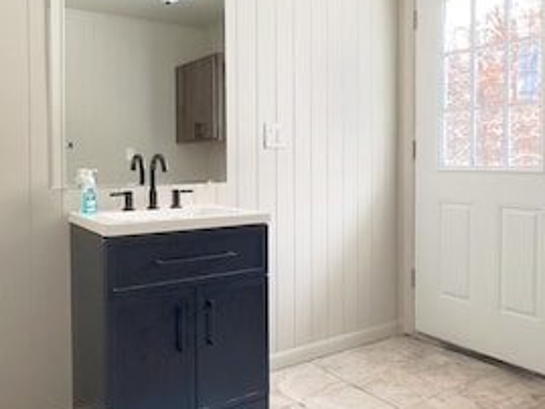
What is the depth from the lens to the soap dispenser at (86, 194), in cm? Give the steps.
Edge pixels: (86, 167), (88, 215)
Physical span across the view ≈ 18.2 cm
Apparent span = √((88 - 86)² + (215 - 167)²) = 48 px
Focal length ≈ 500 px
Depth = focal length × physical span / apparent span = 500 × 18.2 / 48 = 189.6 cm
